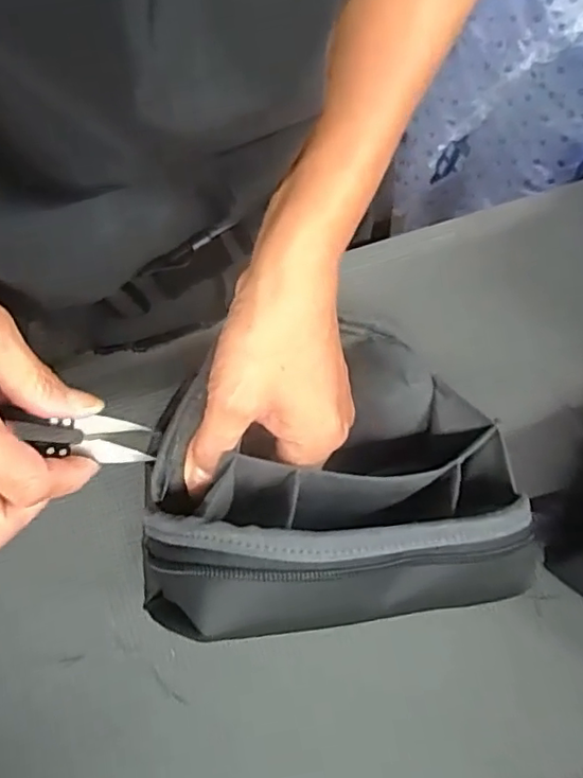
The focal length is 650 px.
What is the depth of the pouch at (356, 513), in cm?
29.0
